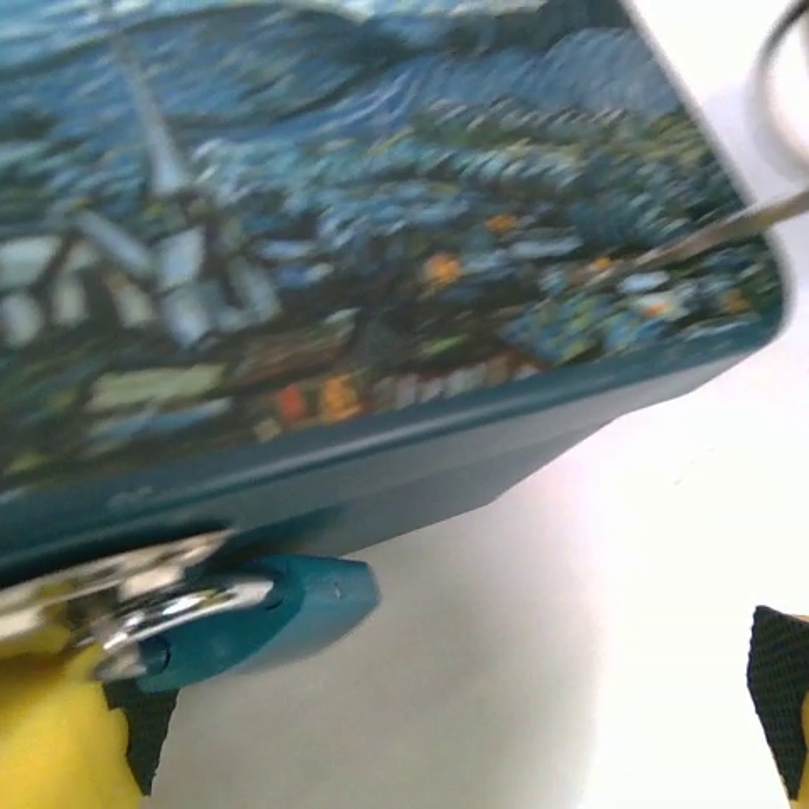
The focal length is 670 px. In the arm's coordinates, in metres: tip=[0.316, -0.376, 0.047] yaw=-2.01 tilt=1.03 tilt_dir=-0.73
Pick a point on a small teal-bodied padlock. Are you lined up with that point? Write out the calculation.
Small teal-bodied padlock: pixel (289, 607)
Going straight down, the gripper lands at: (389, 675)
Error right in the image ≈ -0.027 m
Error up in the image ≈ 0.002 m
Image right, in the arm's axes = (cos(yaw), sin(yaw)) = (cos(-2.01), sin(-2.01)) = (-0.425, -0.905)
Image up, in the arm's axes = (-sin(yaw), cos(yaw)) = (0.905, -0.425)
Move = error right · image right + error up · image up = -0.027 · (-0.425, -0.905) + 0.002 · (0.905, -0.425) = (0.013, 0.024) m
Target = tip + move = (0.316, -0.376) + (0.013, 0.024) = (0.329, -0.352) m
Distance to move = √(0.013² + 0.024²) = 0.027 m
Lined up (within 0.02 m)? 0.027 ≥ 0.02, so no
